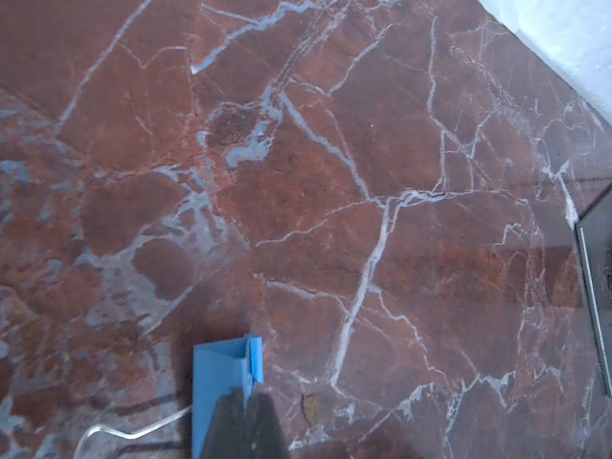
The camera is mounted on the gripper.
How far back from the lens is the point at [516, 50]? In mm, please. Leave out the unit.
283
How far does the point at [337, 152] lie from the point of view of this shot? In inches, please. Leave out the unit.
6.4
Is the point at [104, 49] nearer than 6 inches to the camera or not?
yep
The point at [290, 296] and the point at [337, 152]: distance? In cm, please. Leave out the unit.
6.1
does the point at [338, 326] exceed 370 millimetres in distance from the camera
nope
